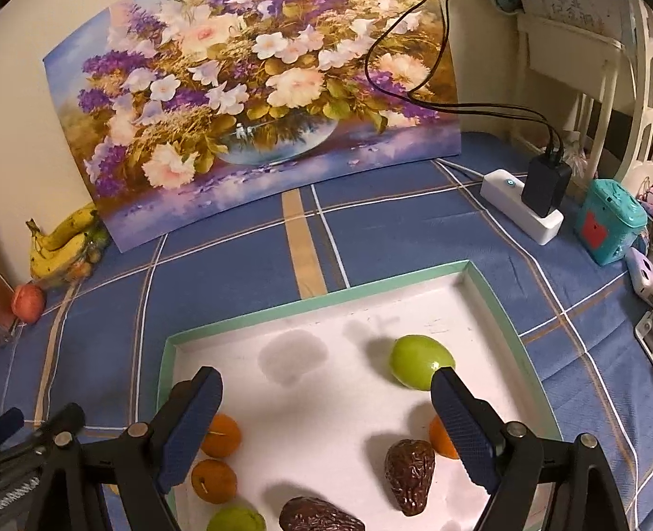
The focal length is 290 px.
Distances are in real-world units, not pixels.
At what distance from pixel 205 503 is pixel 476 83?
70.2cm

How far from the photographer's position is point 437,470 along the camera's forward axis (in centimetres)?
15.4

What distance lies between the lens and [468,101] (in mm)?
437

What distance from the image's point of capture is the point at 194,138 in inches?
13.26

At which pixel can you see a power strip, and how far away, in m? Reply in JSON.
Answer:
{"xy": [518, 207], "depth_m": 0.289}

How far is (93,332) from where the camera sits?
0.952 ft

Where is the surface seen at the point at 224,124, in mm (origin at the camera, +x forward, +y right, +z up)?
(336, -133, 190)

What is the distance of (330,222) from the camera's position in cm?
33.7

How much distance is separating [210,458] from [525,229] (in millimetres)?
407

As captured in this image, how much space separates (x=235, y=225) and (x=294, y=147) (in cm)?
13.3

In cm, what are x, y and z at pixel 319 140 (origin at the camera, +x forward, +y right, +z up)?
(37.3, -0.9, 17.3)

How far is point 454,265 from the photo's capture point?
9.42 inches

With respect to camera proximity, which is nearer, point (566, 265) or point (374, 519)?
point (374, 519)

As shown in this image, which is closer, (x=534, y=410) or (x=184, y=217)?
(x=534, y=410)

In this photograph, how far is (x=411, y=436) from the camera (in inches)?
6.90

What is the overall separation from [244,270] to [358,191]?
0.181 metres

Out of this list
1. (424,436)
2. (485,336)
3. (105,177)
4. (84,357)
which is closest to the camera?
(424,436)

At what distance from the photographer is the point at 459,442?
0.074m
